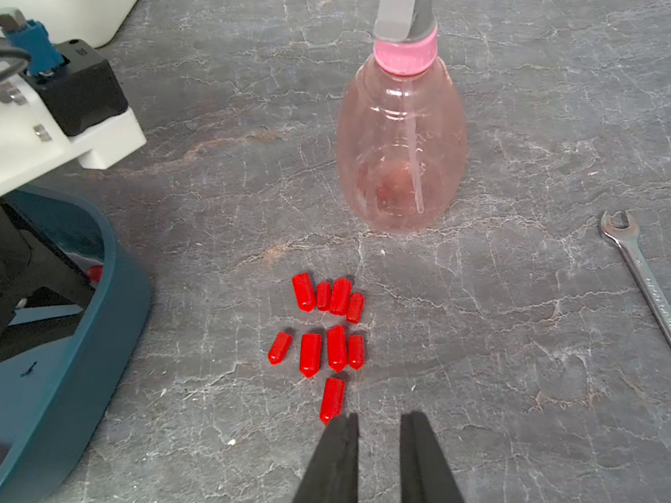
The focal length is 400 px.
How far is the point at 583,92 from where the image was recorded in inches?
12.78

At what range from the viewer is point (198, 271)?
296 mm

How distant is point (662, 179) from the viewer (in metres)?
0.285

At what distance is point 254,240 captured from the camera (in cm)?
30.1

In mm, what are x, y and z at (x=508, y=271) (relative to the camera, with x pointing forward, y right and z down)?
(271, 121, 13)

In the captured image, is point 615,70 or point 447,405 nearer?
point 447,405

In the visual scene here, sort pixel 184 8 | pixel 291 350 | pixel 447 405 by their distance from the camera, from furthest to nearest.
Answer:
pixel 184 8 > pixel 291 350 > pixel 447 405

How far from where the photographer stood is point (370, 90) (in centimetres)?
20.7

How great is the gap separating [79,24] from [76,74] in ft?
0.843

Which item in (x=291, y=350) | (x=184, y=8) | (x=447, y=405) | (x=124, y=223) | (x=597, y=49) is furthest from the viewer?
(x=184, y=8)

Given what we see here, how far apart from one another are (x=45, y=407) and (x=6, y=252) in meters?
0.070

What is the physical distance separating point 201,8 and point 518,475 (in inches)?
18.24

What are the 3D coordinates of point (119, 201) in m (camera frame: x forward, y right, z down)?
(0.327, -0.163, -0.037)

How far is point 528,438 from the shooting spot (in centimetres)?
23.2

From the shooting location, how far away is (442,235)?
0.287 meters

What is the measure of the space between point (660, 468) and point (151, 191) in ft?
1.238

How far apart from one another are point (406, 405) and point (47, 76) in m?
0.237

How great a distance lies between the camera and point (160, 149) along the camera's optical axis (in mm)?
344

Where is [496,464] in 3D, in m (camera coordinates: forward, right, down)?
(0.230, 0.092, 0.112)

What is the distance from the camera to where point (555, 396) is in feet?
0.782

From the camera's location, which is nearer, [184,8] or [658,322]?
[658,322]

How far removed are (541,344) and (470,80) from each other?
219 mm

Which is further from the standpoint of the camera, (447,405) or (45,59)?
(447,405)
